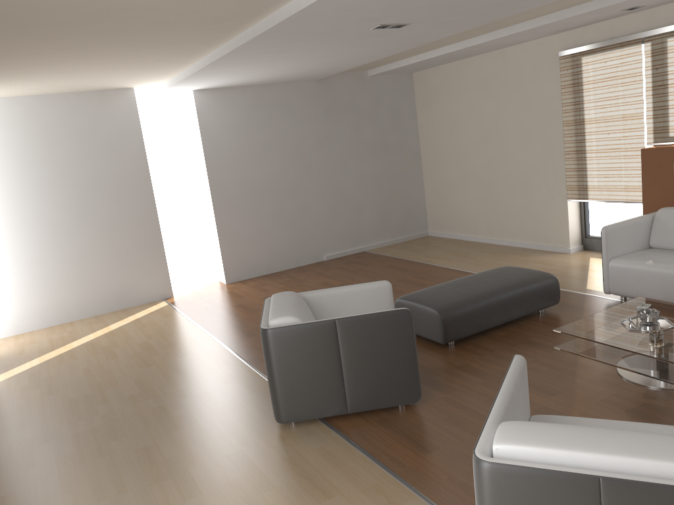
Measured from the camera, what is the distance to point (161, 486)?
3.13 m

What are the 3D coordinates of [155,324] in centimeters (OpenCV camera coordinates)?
(-195, 77, 626)

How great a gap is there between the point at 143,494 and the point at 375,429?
1.32 meters

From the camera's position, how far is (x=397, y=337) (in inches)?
137

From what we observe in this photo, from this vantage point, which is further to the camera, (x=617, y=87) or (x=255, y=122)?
(x=255, y=122)

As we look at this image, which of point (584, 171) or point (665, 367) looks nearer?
point (665, 367)

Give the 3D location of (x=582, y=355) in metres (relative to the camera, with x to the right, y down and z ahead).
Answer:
(1.53, 0.64, 3.63)

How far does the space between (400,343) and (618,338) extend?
1.32m

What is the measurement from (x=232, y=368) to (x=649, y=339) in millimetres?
2994

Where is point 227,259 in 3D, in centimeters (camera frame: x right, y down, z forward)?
(-145, 9, 771)

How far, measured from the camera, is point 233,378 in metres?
4.48

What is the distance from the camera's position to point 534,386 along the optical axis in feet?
12.1

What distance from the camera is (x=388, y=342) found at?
3484mm

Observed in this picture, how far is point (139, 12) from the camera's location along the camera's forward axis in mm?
3541

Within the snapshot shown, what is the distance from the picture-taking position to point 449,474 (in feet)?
9.49

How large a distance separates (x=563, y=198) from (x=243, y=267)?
4129 mm

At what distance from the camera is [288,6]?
12.5 feet

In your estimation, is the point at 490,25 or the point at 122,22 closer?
the point at 122,22

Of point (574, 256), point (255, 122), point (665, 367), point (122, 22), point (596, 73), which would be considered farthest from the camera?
point (255, 122)

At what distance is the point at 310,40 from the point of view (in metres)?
4.82

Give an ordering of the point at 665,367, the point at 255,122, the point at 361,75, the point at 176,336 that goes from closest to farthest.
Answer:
the point at 665,367 < the point at 176,336 < the point at 255,122 < the point at 361,75

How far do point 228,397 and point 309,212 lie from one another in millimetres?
4387

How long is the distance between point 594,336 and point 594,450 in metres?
2.04
